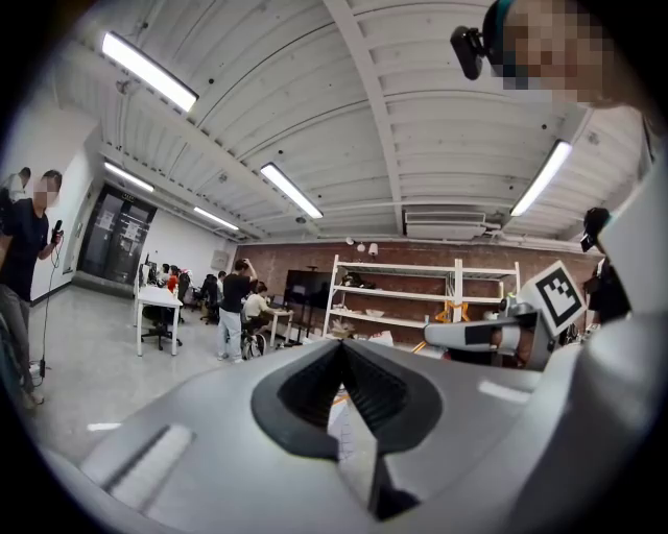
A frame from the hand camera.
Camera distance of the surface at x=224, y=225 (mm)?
About 3944 mm
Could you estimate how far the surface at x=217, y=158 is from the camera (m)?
About 1.560 m
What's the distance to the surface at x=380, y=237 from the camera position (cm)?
About 311.0 cm
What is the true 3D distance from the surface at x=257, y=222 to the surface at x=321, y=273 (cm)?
About 252.4 cm
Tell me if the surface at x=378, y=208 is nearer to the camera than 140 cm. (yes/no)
No
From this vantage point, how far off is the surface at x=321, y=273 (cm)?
About 306.8 cm
